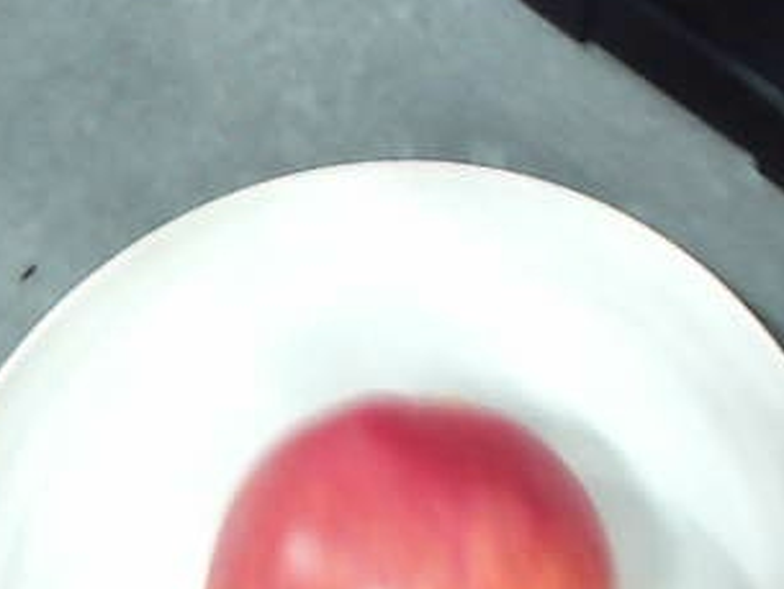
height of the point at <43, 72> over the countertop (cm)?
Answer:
0.0
